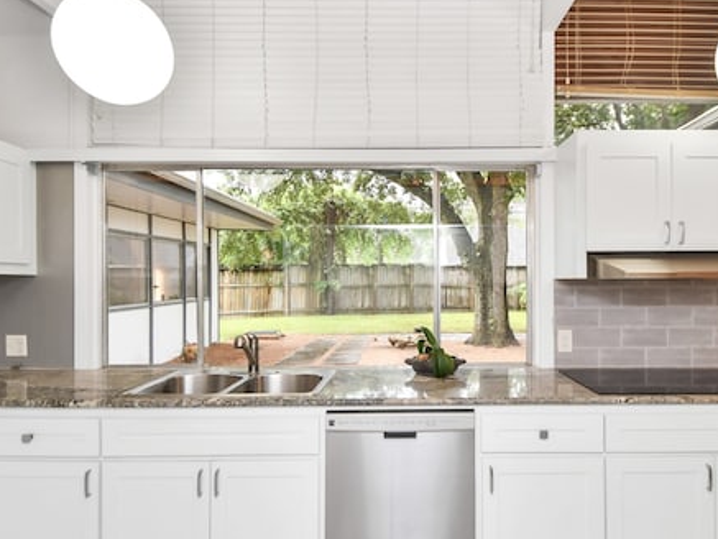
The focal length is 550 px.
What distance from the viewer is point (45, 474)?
2.33 meters

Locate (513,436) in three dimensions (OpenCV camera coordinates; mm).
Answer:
(636, 685, 2169)

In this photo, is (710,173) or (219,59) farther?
(219,59)

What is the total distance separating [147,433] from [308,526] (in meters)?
0.76

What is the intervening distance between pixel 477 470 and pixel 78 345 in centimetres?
220

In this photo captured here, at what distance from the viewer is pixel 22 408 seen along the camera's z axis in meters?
2.35

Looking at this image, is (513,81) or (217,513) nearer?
(217,513)

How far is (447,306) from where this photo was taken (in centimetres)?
302

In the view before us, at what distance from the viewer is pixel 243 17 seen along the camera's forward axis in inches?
120

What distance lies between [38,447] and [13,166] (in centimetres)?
146

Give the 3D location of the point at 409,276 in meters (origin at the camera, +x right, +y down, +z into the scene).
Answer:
(0.29, 0.04, 3.04)

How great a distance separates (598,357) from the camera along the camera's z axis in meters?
2.80

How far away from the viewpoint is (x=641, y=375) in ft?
8.47

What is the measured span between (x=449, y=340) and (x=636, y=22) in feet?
6.69

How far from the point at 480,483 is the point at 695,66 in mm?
2542

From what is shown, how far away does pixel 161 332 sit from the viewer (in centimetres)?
319

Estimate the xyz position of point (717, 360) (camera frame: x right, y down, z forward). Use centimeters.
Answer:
(193, 49, 275)

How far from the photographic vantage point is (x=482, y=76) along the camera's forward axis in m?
2.93

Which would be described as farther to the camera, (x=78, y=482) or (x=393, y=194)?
(x=393, y=194)

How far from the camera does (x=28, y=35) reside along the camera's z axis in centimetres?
319

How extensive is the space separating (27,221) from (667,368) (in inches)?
136
